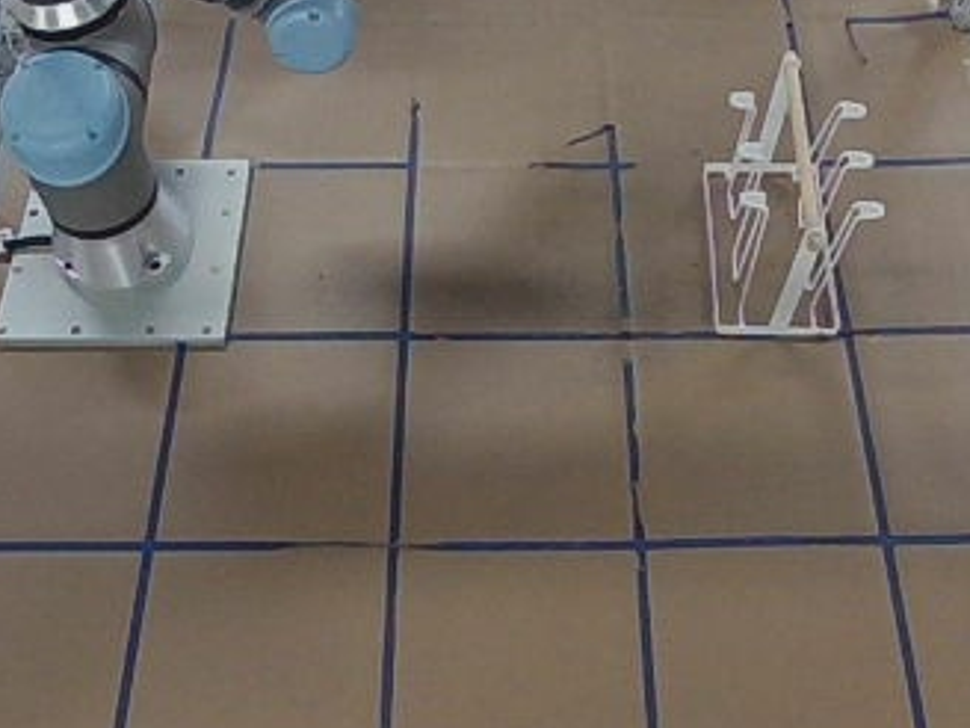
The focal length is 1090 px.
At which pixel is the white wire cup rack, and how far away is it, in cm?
(788, 270), 107.4 cm
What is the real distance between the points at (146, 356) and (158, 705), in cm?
37.6
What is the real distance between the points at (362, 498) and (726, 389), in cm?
39.3
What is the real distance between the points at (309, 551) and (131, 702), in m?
0.21
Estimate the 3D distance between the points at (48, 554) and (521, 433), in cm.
47.7
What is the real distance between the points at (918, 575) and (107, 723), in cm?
76.0
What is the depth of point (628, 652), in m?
1.00
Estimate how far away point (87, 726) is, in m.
0.98
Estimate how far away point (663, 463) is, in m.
1.10
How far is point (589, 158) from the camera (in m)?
1.30
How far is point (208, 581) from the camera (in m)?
1.04
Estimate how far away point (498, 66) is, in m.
1.37
